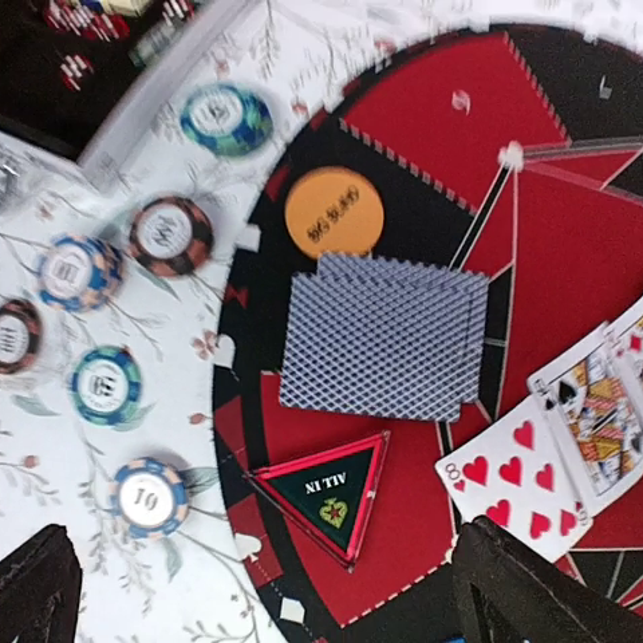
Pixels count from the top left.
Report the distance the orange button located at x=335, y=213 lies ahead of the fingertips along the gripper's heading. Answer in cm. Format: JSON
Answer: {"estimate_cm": 15.6}
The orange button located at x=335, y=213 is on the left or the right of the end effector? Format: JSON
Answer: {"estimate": "right"}
